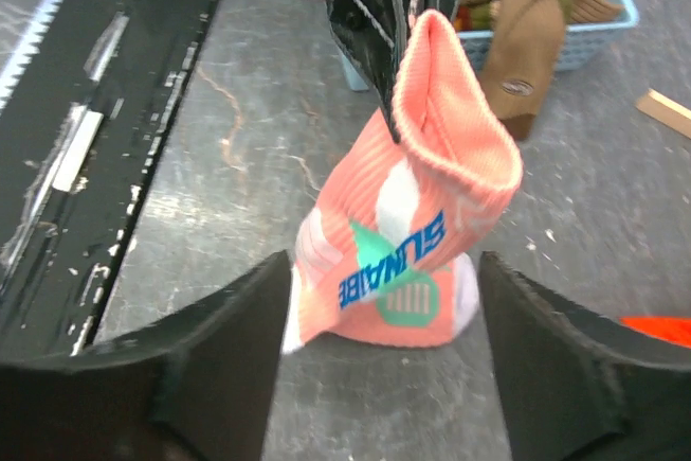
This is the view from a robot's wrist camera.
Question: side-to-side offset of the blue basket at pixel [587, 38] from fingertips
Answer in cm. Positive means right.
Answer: +19.3

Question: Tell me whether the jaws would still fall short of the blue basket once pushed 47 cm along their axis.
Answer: No

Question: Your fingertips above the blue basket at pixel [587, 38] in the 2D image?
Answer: No

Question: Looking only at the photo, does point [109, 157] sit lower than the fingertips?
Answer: No

